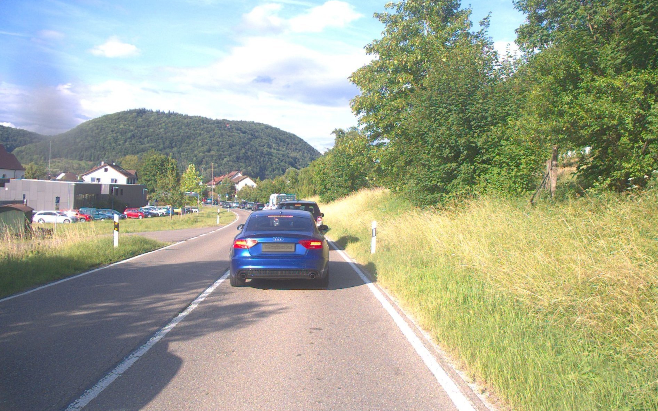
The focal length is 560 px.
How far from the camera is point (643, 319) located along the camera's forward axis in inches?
226

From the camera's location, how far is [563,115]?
12.4 metres

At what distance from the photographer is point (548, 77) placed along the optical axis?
12118 mm

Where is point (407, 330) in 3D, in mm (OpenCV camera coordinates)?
(970, 1470, 6925)

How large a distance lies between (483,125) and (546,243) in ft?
45.2

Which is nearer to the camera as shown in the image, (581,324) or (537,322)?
(537,322)

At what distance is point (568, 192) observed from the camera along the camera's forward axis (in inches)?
654

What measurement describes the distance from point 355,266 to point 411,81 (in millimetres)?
13316

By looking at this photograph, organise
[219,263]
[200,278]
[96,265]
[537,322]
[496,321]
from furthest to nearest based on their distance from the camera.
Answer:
[219,263], [96,265], [200,278], [496,321], [537,322]

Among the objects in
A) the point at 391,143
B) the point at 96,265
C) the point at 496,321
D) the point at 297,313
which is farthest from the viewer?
the point at 391,143

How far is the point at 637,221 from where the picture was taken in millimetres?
8978

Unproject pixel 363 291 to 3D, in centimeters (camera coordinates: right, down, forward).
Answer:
(62, 146, 1003)

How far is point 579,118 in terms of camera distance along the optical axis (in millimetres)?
11547

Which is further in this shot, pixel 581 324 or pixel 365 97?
pixel 365 97

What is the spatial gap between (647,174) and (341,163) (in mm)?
51602

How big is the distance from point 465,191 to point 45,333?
62.2ft

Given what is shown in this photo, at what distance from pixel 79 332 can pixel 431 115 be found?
19433mm

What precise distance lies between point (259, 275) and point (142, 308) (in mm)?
2062

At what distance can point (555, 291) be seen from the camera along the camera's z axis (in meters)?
7.27

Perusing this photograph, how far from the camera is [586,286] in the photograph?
685 centimetres

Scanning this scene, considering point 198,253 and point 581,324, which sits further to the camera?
point 198,253

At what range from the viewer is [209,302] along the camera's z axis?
872 centimetres

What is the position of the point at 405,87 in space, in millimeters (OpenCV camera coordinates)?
(4146, -6067, 30323)
